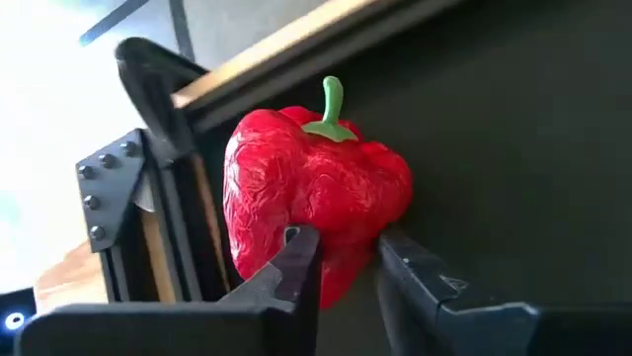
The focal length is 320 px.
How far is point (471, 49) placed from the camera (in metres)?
0.137

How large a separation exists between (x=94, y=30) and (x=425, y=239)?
0.281 m

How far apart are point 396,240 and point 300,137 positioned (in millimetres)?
47

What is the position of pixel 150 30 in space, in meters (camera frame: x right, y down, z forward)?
(-0.116, -0.104, 0.218)

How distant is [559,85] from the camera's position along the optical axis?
0.407 feet

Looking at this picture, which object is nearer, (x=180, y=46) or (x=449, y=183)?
(x=449, y=183)

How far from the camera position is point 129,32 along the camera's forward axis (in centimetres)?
22.8

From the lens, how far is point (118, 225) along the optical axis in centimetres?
18.9

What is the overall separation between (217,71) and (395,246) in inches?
5.46

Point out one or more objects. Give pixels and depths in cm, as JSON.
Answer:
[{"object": "red bell pepper", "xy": [314, 193], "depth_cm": 10.4}]

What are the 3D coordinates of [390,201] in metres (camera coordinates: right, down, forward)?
(0.024, 0.007, 0.107)

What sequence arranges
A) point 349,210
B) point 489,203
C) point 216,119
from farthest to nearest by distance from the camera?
1. point 216,119
2. point 489,203
3. point 349,210

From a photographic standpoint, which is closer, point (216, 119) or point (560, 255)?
point (560, 255)

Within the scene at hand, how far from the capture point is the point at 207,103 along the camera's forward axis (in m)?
0.172

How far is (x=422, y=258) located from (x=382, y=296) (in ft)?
0.078

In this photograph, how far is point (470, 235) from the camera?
5.33 inches

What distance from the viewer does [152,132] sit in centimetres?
16.4

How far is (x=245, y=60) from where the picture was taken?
0.544ft
